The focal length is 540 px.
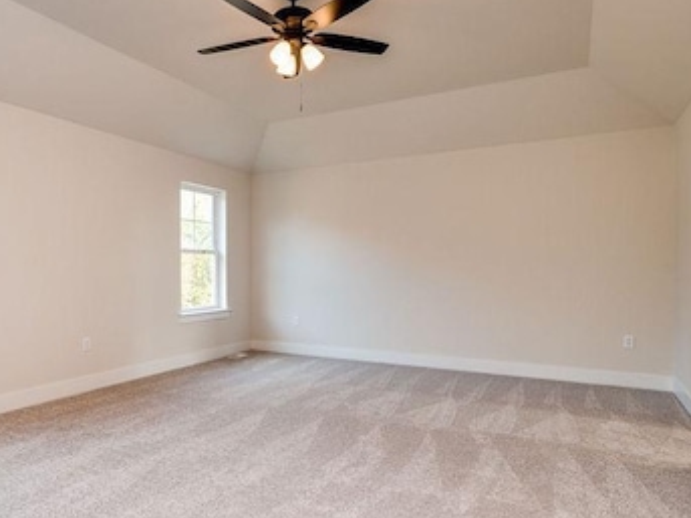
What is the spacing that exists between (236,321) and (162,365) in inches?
57.5

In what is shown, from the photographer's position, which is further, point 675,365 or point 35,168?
point 675,365

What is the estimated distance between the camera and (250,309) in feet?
23.6

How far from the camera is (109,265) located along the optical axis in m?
4.94

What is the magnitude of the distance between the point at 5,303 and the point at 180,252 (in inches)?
88.5

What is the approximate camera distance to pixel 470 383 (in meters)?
5.51

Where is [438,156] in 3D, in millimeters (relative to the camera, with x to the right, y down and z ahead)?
(956, -1132, 6355)

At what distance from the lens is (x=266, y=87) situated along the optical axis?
5111 millimetres

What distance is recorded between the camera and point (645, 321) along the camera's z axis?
561 centimetres

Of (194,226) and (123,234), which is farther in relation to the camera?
(194,226)

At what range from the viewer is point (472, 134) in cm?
598

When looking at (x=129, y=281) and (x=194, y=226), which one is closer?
(x=129, y=281)

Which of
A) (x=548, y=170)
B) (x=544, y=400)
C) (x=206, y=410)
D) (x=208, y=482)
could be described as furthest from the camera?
(x=548, y=170)

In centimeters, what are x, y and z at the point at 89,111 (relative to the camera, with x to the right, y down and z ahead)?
(-228, -130, 450)

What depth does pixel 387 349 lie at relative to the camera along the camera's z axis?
256 inches

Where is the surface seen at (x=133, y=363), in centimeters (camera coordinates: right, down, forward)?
(-217, 107, 520)

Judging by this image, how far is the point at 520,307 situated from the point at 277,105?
3274 mm

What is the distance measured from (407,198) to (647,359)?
2.77 meters

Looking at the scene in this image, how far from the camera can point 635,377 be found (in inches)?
221

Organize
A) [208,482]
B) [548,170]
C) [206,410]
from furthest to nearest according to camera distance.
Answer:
[548,170] > [206,410] > [208,482]

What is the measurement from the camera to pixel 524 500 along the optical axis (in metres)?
2.84

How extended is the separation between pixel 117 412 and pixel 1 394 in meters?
0.94

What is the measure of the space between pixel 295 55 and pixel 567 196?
366 centimetres
